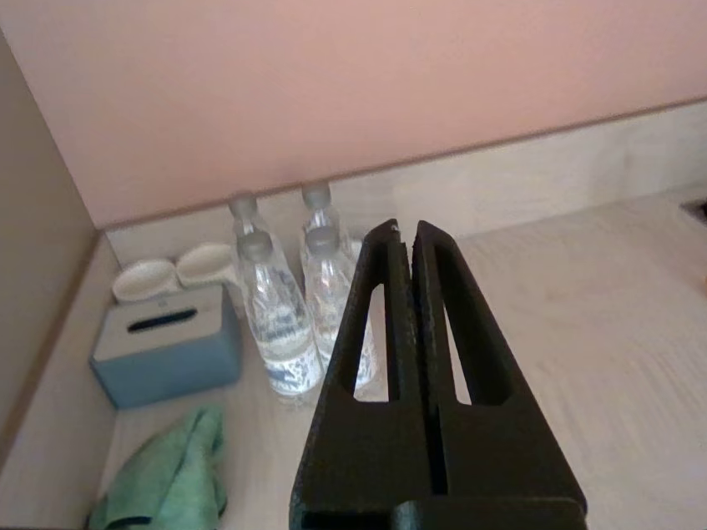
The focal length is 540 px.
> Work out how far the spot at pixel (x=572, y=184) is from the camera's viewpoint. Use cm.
87.3
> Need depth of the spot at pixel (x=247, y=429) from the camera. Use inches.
24.9
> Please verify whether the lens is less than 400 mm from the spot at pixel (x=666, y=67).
No
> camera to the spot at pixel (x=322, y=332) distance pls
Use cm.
57.2
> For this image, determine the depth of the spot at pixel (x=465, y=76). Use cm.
76.7
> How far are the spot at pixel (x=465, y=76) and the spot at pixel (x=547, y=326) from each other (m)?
0.367
